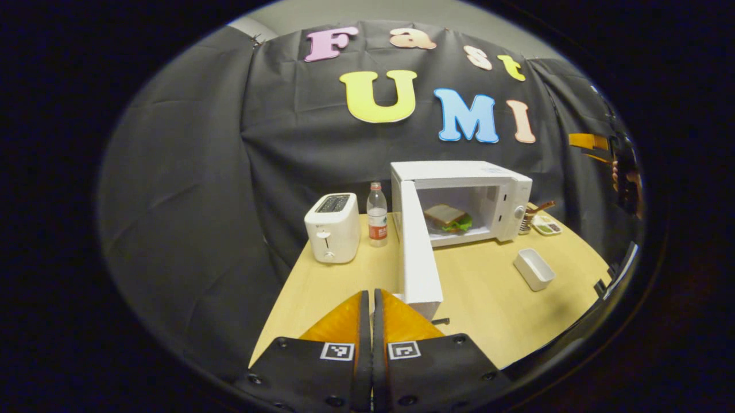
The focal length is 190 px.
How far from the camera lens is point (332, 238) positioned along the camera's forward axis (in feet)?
1.633

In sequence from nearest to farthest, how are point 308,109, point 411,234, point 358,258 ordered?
point 411,234
point 358,258
point 308,109

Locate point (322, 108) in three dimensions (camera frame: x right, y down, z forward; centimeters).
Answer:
(-19.7, -49.2, 65.5)

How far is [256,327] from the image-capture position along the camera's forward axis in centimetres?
62.1

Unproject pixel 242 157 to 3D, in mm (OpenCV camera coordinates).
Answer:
(-583, -276, 667)

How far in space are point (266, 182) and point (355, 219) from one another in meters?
0.533

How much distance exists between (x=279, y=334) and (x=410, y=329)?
1.267 ft

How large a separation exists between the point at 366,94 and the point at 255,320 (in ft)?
4.347

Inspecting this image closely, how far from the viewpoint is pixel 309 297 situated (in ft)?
1.336

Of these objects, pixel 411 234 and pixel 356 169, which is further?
pixel 356 169

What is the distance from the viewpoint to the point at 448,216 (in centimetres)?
60.7

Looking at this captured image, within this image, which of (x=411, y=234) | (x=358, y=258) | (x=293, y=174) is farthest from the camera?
(x=293, y=174)

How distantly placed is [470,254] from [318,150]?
74.3 centimetres

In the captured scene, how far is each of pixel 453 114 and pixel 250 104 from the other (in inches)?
38.25

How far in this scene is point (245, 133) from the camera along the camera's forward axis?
666mm

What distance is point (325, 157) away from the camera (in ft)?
2.454

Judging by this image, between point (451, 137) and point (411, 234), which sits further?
point (451, 137)

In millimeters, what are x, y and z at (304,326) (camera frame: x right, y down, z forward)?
(-144, 297, 316)

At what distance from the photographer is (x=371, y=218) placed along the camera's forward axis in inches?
23.19

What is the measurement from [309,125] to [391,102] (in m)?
0.376

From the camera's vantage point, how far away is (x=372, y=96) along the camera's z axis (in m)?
0.650

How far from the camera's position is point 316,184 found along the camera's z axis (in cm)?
80.3
